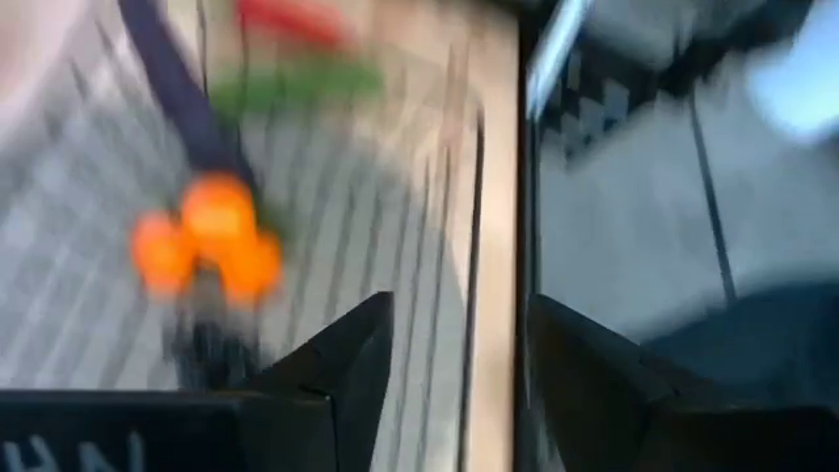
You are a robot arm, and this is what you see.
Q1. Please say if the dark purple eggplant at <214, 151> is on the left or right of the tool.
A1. left

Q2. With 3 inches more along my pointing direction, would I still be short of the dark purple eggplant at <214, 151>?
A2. yes

